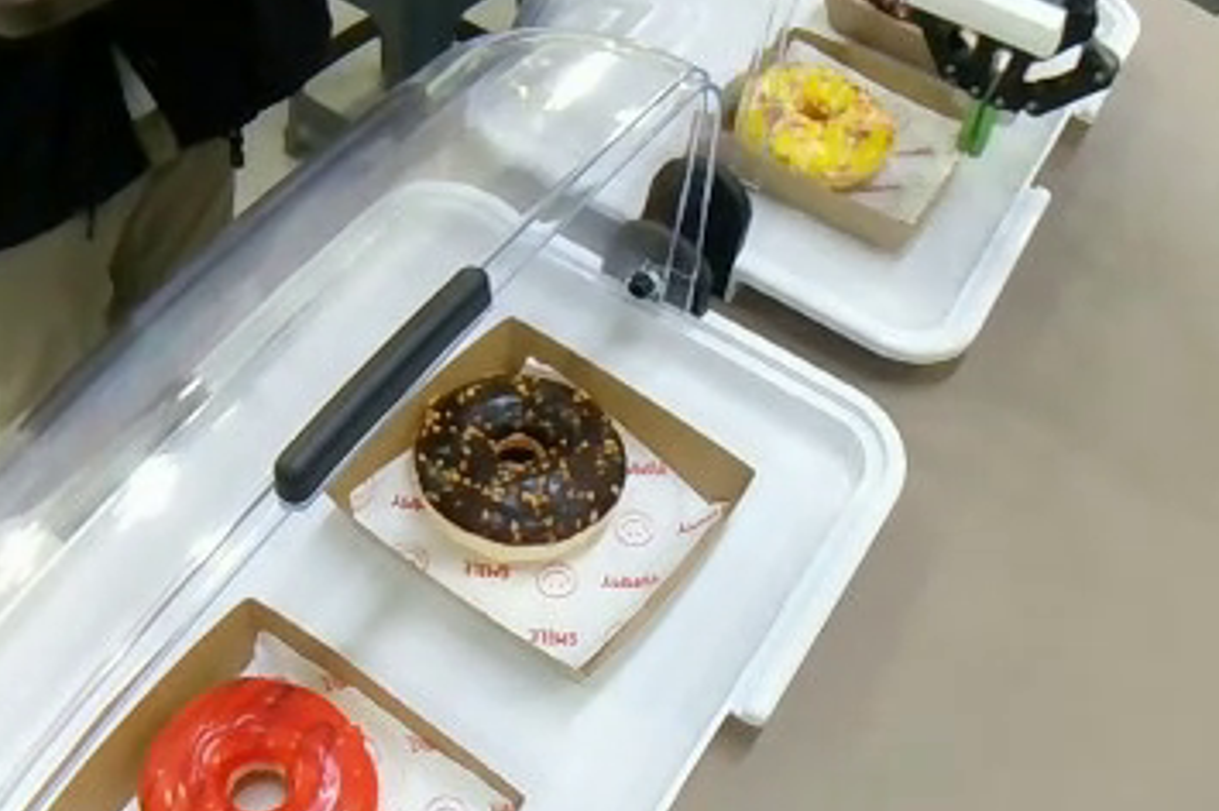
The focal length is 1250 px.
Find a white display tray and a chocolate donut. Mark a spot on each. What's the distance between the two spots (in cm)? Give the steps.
White display tray: at (592, 754), depth ≈ 50.0 cm
Chocolate donut: at (516, 455), depth ≈ 52.9 cm
Offset across the image ≈ 12.9 cm
Depth offset = 52.9 - 50.0 = 2.9 cm
Straight-line distance = √(offset across the image² + depth offset²) = √(12.9² + 2.9²) = 13.2 cm
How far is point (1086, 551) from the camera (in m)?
0.61
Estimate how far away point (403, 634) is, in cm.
50.7
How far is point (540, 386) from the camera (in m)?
0.56
